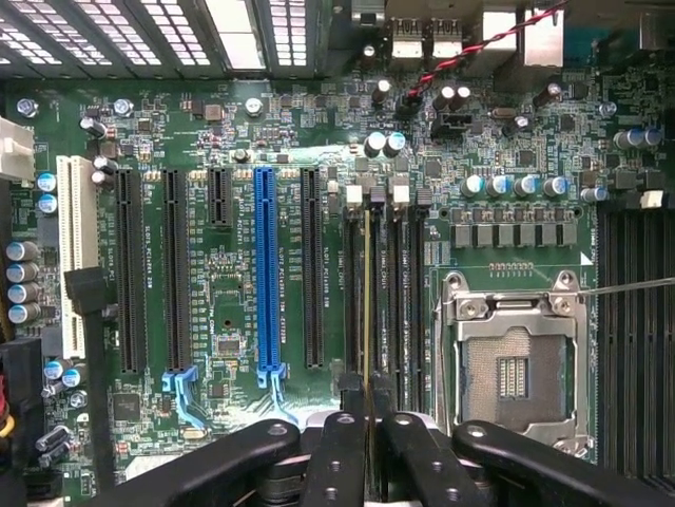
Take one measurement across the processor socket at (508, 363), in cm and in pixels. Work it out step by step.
True size ≈ 7.0 cm
Edges: (446, 364), (586, 362)
Size in the image = sqrt((586 - 446)^2 + (364 - 362)^2) = 140 px
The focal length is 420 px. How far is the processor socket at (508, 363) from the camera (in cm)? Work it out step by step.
Depth = focal length * true size / size in the image = 420 * 7.0 / 140 = 21.0 cm
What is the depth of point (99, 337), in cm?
17.5
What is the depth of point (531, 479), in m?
0.086
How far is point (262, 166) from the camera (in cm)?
19.1
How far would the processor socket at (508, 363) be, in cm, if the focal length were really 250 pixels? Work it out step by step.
Depth = focal length * true size / size in the image = 250 * 7.0 / 140 = 12.5 cm
